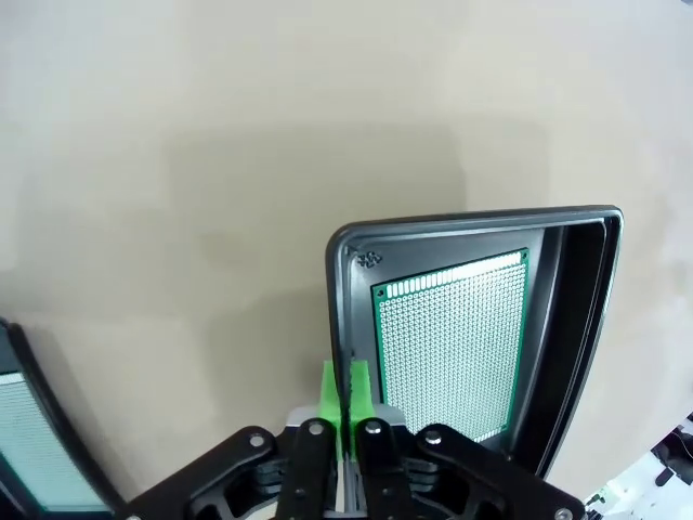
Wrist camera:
Please report the distance between the lens and the spot at pixel [331, 16]. Give it in centimetres. 16
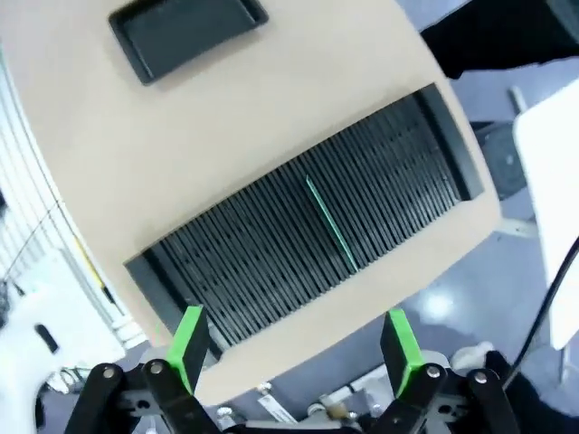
Please report the distance between the lens and the spot at pixel [279, 230]. Give it in centimetres. 41
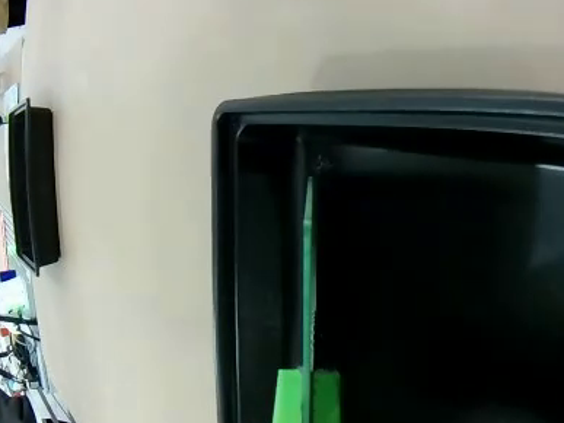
Please report the distance between the lens and the spot at pixel [86, 305]. Give it in centimetres. 46
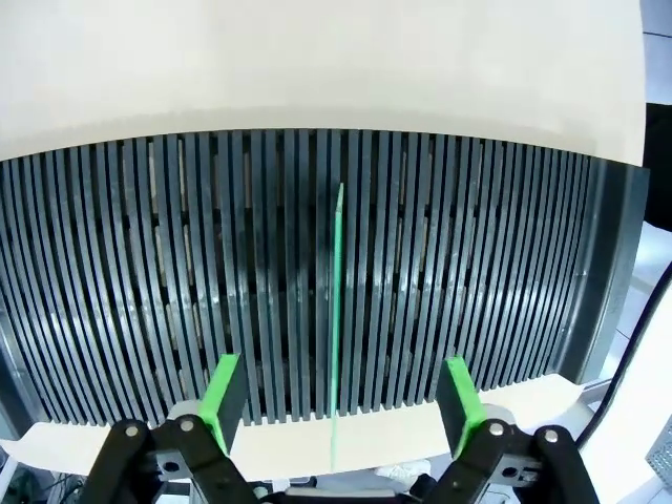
Please report the distance between the lens and the spot at pixel [372, 141]. Give it in centimetres. 18
